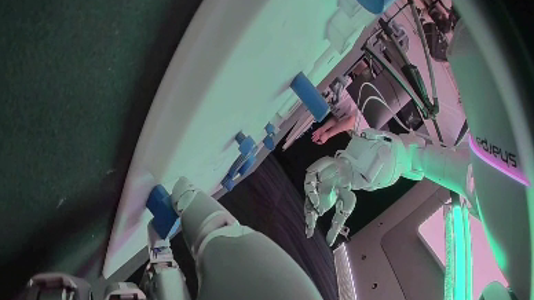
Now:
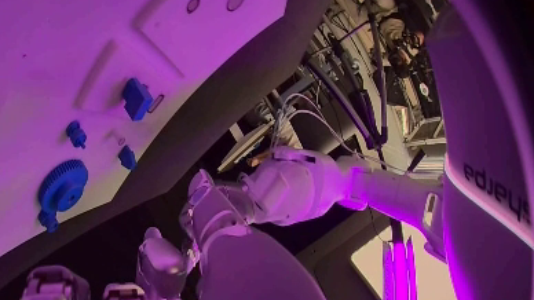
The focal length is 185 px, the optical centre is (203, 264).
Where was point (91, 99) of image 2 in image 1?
[274, 118]
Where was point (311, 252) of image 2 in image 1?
[378, 224]
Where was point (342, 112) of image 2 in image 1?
[397, 77]
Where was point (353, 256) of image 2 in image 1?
[420, 226]
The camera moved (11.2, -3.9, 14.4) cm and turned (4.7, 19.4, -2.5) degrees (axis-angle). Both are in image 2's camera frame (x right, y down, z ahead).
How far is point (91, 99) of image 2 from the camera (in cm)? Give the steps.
Same point in image 1: (274, 118)
Lens distortion: too large to triangulate
Depth by eye ≈ 10.6 cm
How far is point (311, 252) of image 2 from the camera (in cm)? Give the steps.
Same point in image 1: (378, 224)
Lens distortion: too large to triangulate
Depth by eye ≈ 272.0 cm
